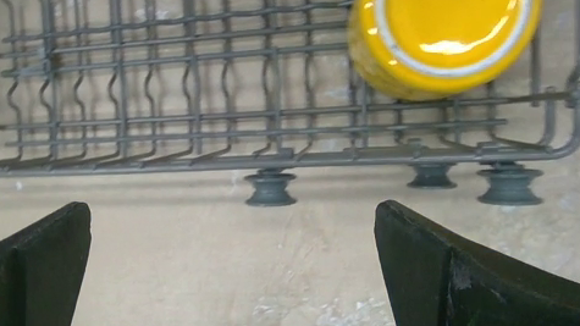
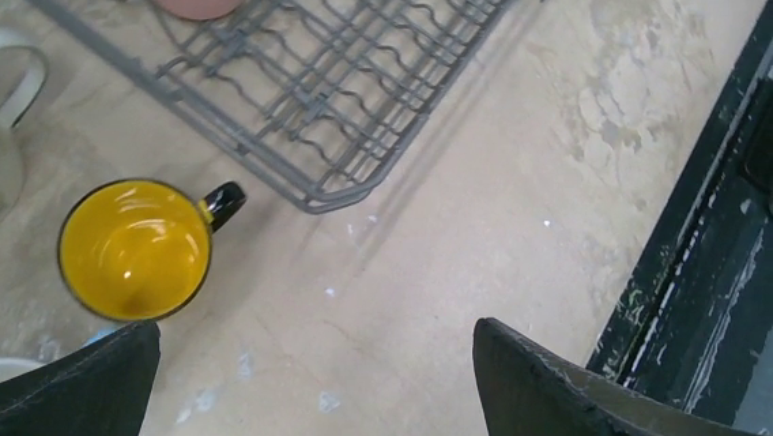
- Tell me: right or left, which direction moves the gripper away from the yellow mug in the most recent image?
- right
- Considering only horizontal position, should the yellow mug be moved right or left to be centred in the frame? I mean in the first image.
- left
